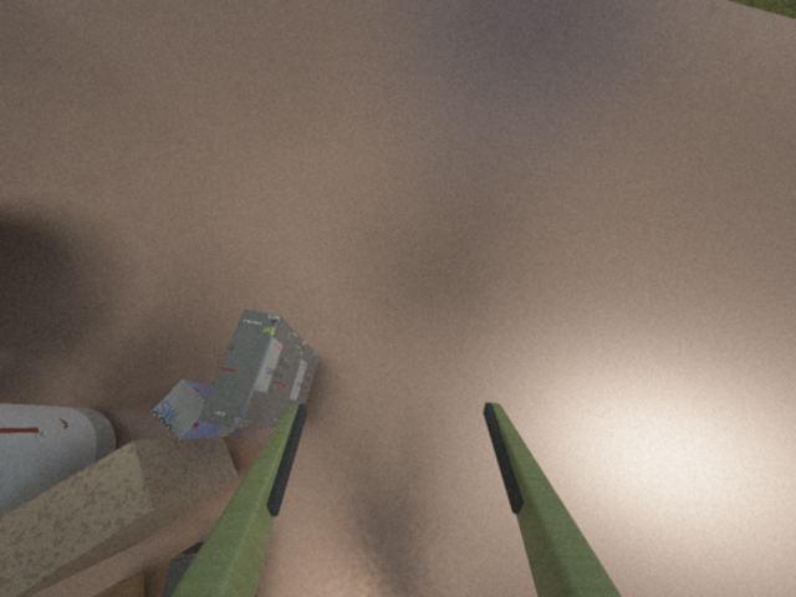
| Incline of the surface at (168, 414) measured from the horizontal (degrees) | 0 deg |
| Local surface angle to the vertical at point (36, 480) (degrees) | 0 deg |
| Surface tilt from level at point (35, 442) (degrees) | 90 deg |
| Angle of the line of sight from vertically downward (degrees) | 23 deg |
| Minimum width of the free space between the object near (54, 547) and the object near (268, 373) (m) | 0.032 meters |
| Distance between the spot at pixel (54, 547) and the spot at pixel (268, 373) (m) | 0.097 meters |
